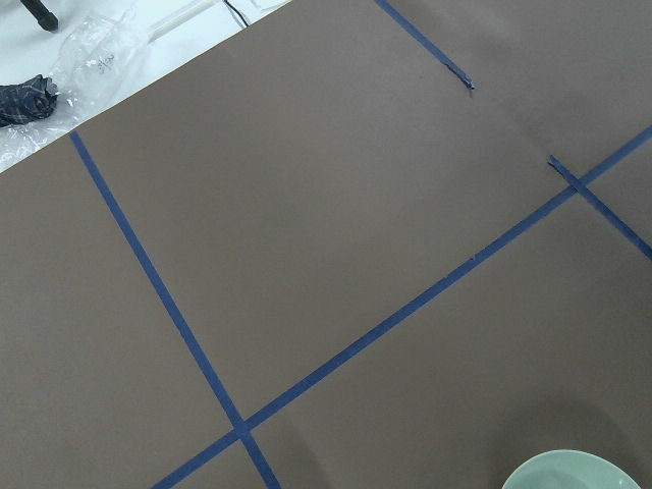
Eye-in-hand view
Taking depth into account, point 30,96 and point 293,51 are 0.373 meters apart.
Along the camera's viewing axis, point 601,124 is 0.495 meters out.
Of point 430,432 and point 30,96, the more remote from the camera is point 30,96.
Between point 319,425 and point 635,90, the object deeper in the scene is point 635,90.
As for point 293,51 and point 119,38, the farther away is point 119,38.
